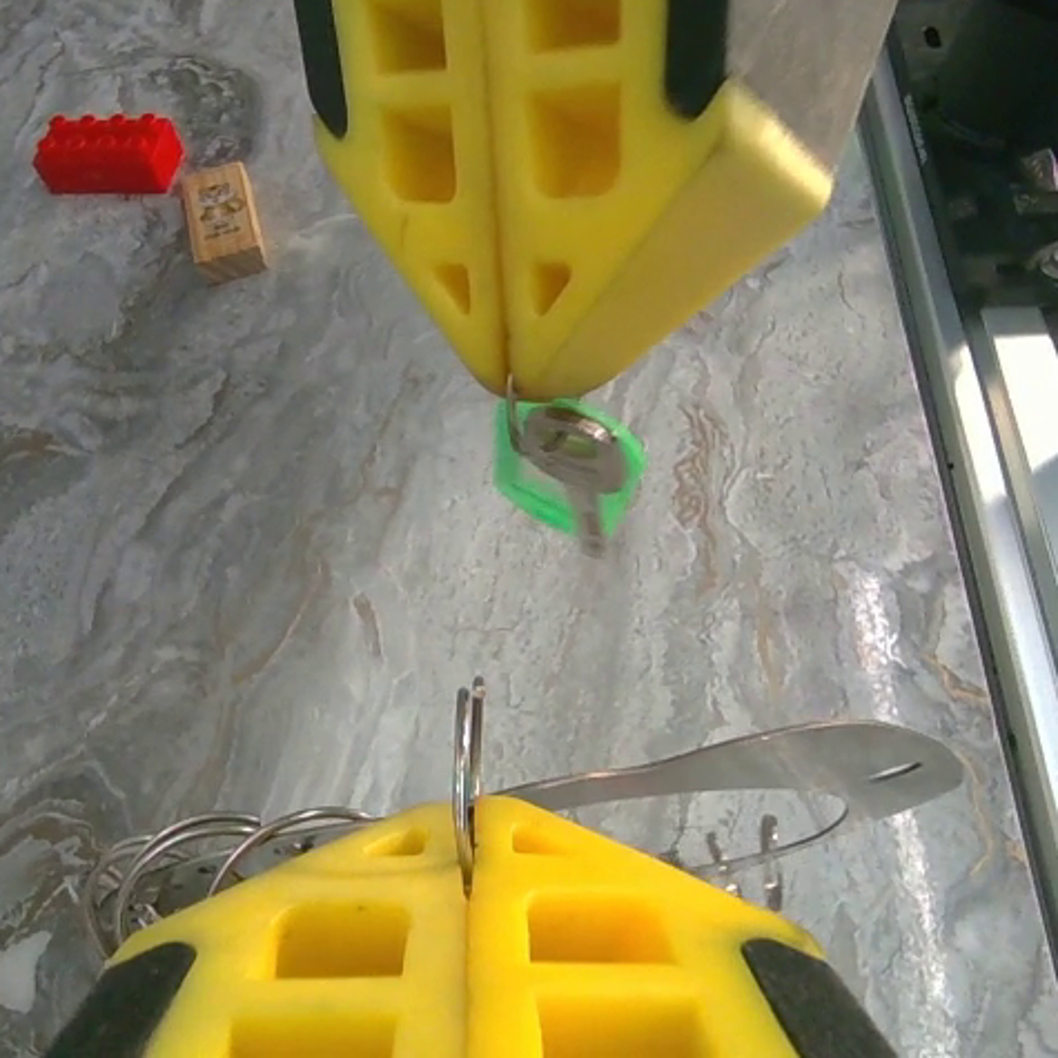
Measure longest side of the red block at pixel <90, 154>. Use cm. 6.9
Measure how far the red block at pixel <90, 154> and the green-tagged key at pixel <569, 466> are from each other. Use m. 0.392
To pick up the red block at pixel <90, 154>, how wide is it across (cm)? 3.4
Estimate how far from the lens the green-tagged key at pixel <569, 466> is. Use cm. 11.7
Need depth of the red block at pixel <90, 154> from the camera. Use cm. 41.6
